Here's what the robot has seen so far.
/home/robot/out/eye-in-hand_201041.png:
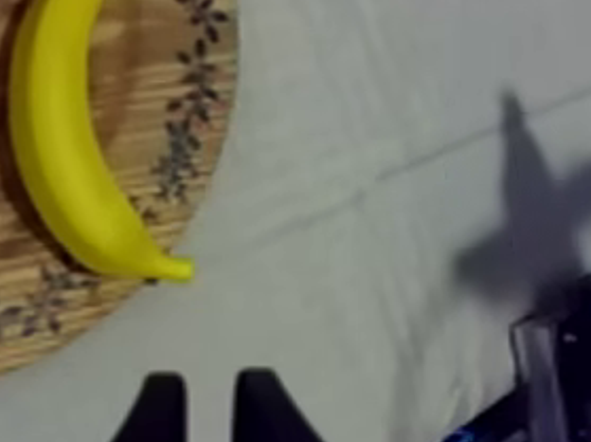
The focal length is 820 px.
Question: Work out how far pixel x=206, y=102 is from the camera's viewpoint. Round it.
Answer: About 40 centimetres.

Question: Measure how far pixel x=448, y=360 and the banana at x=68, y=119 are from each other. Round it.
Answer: About 28 centimetres.

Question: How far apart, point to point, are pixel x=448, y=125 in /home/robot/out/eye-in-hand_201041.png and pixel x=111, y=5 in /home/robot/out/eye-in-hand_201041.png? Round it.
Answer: About 23 centimetres.

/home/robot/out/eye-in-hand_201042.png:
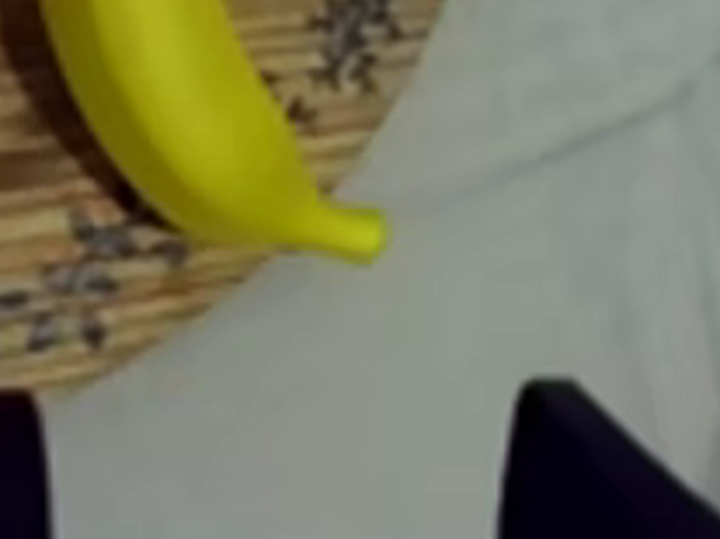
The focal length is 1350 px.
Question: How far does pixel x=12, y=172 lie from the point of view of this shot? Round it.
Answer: About 29 centimetres.

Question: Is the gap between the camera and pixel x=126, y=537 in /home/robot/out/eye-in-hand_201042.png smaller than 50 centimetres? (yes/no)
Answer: Yes.

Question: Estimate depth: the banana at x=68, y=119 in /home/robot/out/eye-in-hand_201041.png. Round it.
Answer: About 34 centimetres.

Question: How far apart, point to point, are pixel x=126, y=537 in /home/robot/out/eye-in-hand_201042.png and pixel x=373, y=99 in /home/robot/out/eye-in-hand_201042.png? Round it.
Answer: About 12 centimetres.

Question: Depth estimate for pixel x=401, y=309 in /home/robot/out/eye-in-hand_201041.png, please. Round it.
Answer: About 48 centimetres.

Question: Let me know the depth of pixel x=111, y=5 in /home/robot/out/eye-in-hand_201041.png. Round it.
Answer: About 39 centimetres.

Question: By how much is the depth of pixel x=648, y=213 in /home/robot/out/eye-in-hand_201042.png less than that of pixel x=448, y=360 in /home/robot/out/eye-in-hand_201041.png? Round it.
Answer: 11 centimetres.

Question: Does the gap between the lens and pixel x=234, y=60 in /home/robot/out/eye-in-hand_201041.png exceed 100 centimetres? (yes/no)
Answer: No.

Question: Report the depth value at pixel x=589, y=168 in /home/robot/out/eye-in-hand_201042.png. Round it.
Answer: About 37 centimetres.

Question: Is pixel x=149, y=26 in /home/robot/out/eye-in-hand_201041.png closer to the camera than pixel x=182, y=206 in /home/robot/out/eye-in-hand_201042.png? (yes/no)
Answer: No.

